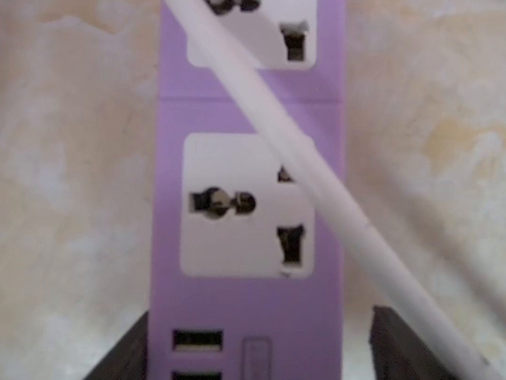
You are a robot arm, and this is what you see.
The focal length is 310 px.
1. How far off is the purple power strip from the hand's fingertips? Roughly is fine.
around 2 cm
